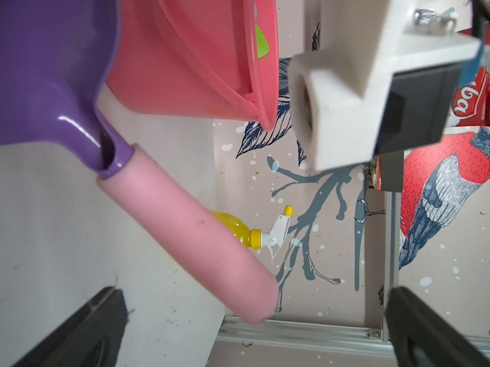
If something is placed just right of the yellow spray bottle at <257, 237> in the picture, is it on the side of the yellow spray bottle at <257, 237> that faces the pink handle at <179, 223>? No
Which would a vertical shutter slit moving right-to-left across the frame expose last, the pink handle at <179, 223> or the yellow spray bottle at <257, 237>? The pink handle
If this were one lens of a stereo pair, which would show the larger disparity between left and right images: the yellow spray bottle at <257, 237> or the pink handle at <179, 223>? The pink handle
